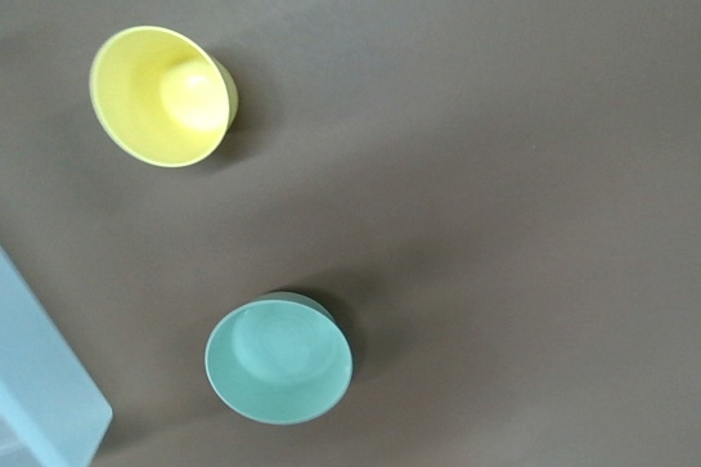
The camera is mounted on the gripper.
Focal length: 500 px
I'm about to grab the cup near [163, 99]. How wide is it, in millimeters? About 102 millimeters, judging by the image.
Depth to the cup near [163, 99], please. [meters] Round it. 0.36 meters from the camera.
